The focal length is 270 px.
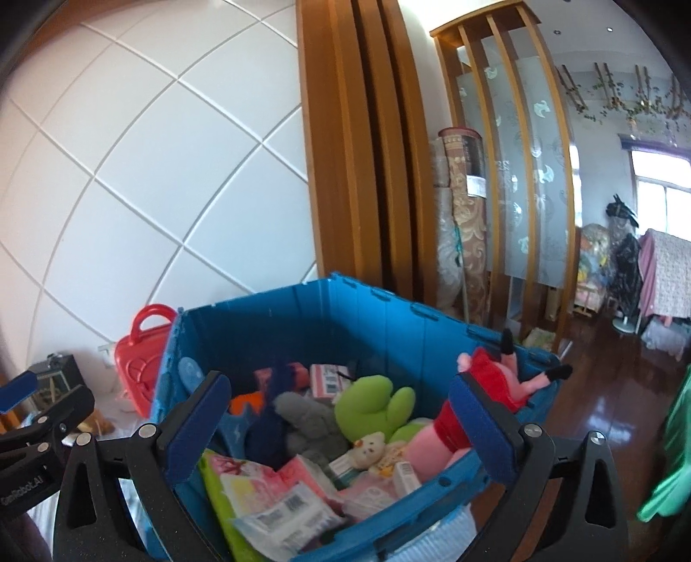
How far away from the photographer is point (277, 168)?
59.2 cm

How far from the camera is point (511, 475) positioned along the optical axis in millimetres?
54

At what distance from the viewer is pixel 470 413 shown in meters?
0.087

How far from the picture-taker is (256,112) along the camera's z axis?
55.6 cm

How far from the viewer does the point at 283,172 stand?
59.5 cm

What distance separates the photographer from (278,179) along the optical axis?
600 mm

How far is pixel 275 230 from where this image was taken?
64.1 centimetres

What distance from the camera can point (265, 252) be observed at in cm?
66.1

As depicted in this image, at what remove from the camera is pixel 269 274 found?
0.679 meters
